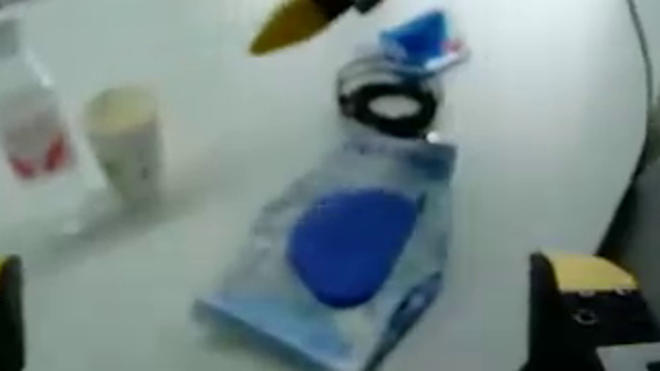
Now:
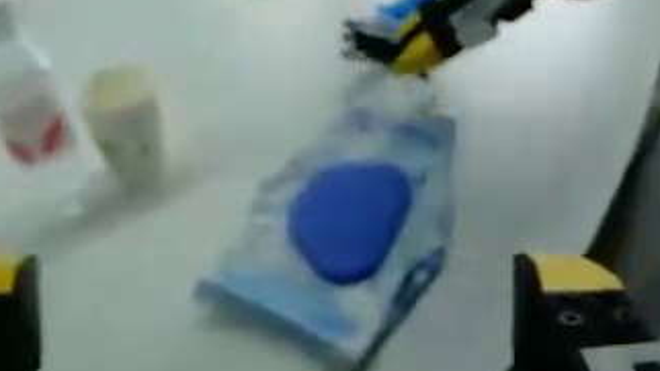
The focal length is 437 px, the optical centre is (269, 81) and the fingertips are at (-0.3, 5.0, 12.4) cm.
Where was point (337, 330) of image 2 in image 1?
[332, 352]
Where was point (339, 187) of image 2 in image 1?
[339, 212]
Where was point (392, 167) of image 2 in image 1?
[392, 193]
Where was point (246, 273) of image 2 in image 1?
[244, 294]
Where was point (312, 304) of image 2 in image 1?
[308, 326]
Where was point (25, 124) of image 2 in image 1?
[28, 141]
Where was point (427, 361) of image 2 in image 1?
out of view
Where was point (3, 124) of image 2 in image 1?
[5, 139]
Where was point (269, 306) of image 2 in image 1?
[265, 327]
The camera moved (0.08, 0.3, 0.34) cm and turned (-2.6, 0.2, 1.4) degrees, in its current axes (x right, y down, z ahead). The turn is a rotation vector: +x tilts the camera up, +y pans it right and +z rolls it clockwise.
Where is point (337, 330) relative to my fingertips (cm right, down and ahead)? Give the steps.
Match in image 1: (332, 352)
Lens distortion: too large to triangulate
Depth by eye ~ 20.3 cm
Right of the camera ~ 3.6 cm
Down from the camera ~ 13.3 cm
Offset = (right, down, depth) - fingertips = (3.6, 13.3, 20.3) - (-0.3, 5.0, 12.4) = (3.9, 8.3, 7.9) cm
Would closing now pinch that exact spot? no
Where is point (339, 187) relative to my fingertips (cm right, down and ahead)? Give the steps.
Match in image 1: (339, 212)
Lens distortion: small
Without the rotation = (339, 212) rotated by (2.6, -0.2, -1.4) degrees = (339, 189)
Disparity in y = 189 - 187 = 2 px, too small to triangulate
Depth by eye ~ 30.4 cm
Right of the camera ~ 5.0 cm
Down from the camera ~ 7.6 cm
Offset = (right, down, depth) - fingertips = (5.0, 7.6, 30.4) - (-0.3, 5.0, 12.4) = (5.3, 2.6, 18.0) cm
Would closing now pinch that exact spot? no
